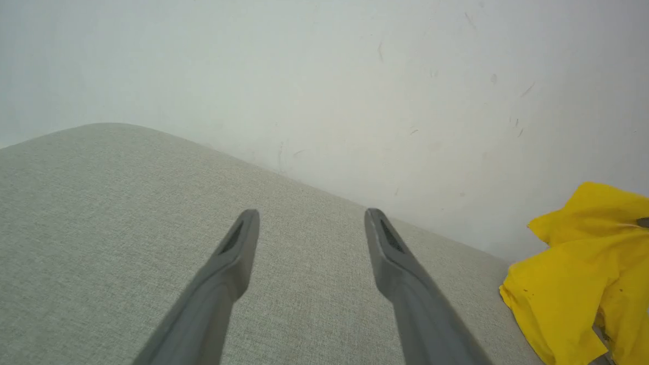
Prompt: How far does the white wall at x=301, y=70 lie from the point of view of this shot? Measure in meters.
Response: About 0.499 meters.

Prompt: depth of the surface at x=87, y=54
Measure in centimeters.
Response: About 53.9 centimeters.

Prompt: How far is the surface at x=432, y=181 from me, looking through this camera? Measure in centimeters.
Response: About 55.9 centimeters.

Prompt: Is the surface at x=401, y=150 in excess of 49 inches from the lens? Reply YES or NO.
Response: NO.

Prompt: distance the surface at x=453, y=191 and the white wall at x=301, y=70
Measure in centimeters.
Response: About 38.9 centimeters.

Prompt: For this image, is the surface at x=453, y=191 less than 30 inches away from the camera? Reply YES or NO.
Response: YES.

